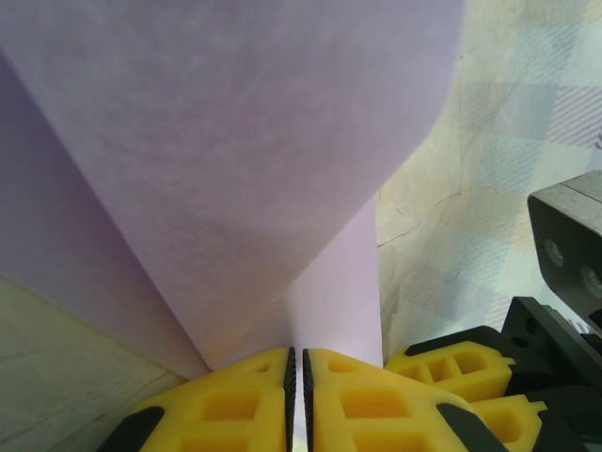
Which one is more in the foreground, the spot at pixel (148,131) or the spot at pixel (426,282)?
the spot at pixel (148,131)
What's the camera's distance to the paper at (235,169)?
0.066 meters
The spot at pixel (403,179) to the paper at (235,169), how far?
0.069 meters
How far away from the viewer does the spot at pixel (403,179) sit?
0.118 meters
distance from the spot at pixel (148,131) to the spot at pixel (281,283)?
0.044 meters
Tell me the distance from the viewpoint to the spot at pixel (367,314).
0.118 meters
